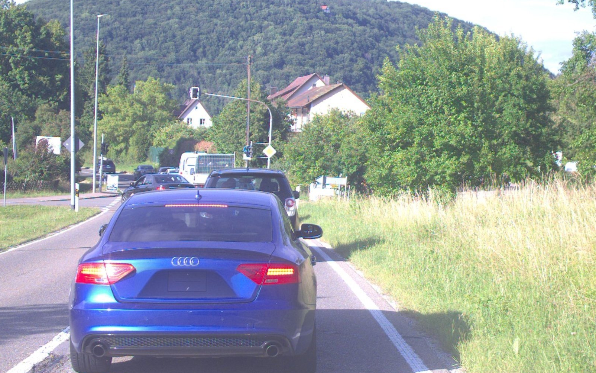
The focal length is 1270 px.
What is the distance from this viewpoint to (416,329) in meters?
12.6

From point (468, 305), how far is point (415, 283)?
2.04 meters

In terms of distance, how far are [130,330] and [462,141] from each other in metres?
33.1

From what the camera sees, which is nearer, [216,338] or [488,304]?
[216,338]

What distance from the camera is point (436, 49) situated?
4282 cm

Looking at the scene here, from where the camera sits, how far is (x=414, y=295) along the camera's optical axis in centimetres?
1503

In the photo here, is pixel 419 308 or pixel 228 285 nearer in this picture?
pixel 228 285

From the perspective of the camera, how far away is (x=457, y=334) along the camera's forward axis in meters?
11.7

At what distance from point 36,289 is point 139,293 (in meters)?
8.10

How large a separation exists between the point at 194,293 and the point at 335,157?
65.4 meters

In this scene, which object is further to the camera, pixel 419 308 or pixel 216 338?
pixel 419 308

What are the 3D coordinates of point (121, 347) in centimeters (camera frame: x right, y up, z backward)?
(-119, -108, -858)

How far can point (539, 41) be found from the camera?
181ft

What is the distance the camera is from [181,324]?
8.46 metres

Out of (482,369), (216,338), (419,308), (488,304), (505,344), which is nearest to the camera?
(216,338)

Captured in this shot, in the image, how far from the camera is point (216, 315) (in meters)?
8.55

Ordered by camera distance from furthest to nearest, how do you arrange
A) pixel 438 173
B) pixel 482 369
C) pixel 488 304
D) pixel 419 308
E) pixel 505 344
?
pixel 438 173 → pixel 419 308 → pixel 488 304 → pixel 505 344 → pixel 482 369

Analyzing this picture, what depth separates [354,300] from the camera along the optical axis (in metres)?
15.4

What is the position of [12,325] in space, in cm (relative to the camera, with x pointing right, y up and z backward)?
(-279, -135, -1247)

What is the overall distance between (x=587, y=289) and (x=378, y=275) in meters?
4.66

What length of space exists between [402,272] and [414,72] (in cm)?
2563

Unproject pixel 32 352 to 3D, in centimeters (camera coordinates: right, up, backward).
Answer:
(-225, -139, -1078)

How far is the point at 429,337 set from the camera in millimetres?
11954
